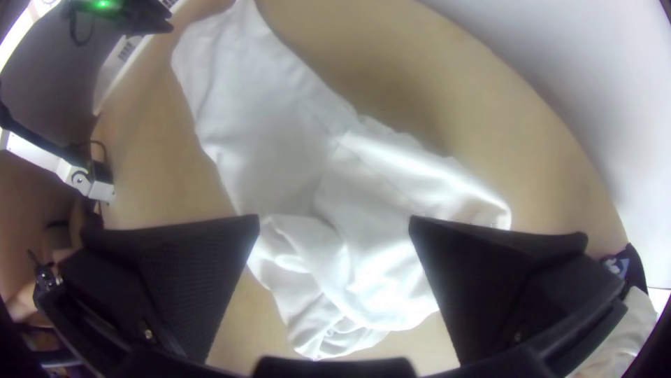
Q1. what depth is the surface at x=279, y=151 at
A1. It's 26.9 cm away.

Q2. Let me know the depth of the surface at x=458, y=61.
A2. 26.8 cm or so.

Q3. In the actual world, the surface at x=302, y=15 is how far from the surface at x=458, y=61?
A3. The distance is about 24.6 cm.

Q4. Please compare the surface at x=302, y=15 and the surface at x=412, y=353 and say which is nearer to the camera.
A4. That would be the surface at x=412, y=353.

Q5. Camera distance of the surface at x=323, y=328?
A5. The surface at x=323, y=328 sits about 18.3 cm away.

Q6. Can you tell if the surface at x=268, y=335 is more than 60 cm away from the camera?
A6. No

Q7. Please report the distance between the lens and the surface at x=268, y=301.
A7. The depth is 24.9 cm.

